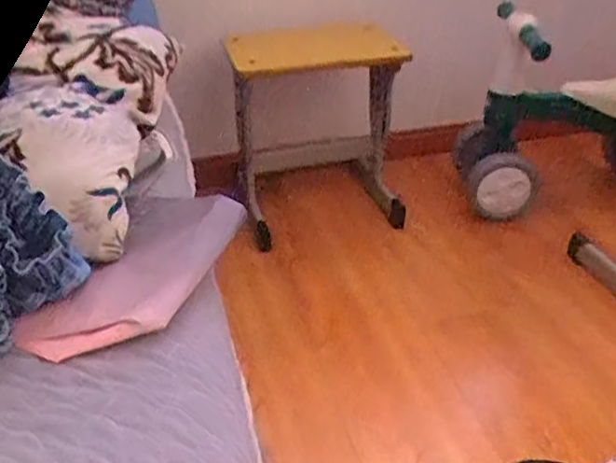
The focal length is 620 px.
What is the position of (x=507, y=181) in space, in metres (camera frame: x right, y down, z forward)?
(0.432, -0.108, 1.353)

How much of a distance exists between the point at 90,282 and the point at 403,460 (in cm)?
56.4

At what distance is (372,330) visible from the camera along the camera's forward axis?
43.86 inches

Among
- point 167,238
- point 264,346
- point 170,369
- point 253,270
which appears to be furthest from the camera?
point 253,270

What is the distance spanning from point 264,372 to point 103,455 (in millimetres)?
599

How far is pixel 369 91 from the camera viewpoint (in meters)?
1.375

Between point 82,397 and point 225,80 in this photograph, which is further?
point 225,80

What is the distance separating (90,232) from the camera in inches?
22.34

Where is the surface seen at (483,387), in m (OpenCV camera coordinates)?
(0.292, 0.260, 1.040)

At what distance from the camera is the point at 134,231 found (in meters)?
0.611

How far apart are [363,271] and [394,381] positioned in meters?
0.239

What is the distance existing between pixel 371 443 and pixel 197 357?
0.502m

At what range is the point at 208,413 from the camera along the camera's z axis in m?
0.464

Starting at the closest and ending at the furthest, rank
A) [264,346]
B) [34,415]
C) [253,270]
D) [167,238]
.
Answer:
1. [34,415]
2. [167,238]
3. [264,346]
4. [253,270]

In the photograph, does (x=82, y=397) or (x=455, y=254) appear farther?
(x=455, y=254)

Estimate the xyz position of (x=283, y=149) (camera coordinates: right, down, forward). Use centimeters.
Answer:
(-5.5, -18.6, 142.6)

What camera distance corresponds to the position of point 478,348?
3.644ft

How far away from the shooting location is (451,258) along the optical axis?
1279 millimetres

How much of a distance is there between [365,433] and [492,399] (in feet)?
0.762

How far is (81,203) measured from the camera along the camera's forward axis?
0.573 m

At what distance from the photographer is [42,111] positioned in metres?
0.628

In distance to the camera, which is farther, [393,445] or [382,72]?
[382,72]

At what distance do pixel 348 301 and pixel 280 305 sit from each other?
0.411 feet
